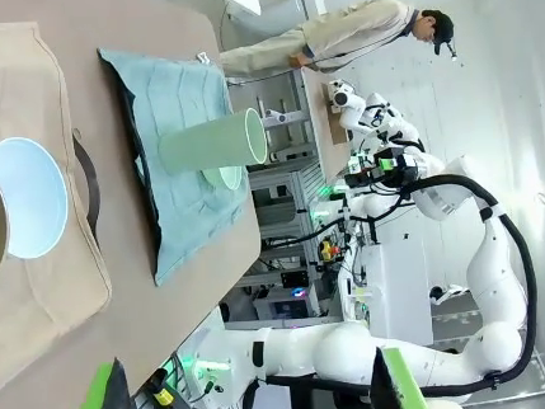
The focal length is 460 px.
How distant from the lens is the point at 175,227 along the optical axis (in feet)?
2.41

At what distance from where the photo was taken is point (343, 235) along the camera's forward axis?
274.9 cm

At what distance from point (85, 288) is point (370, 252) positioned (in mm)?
2314

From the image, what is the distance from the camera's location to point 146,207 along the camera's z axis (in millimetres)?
682

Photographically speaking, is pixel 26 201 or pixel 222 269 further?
pixel 222 269

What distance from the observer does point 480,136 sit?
4.96 meters

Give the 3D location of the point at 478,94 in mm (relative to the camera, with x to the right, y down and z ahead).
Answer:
(2399, -1256, 4883)

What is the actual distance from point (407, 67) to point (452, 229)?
1950mm

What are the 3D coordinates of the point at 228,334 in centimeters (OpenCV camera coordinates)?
(-10.0, 30.4, 104.1)

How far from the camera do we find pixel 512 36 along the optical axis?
4316mm

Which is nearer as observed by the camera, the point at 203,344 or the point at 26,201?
the point at 26,201

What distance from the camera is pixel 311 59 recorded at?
8.701ft

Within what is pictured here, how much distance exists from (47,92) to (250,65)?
2.46m

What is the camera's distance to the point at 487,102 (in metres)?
4.85

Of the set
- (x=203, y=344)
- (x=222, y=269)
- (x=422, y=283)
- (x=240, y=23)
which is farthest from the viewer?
(x=240, y=23)

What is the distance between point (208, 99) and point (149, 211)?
347 millimetres

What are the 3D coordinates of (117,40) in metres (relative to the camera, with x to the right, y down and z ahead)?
(-0.239, -0.259, 0.661)

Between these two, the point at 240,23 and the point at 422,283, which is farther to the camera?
the point at 240,23

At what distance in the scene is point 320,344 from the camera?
93.1 cm

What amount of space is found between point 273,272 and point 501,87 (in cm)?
366.5

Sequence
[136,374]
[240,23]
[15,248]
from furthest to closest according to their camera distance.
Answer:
[240,23] > [136,374] > [15,248]

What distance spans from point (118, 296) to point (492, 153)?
17.104ft

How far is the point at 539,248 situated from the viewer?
4501 millimetres
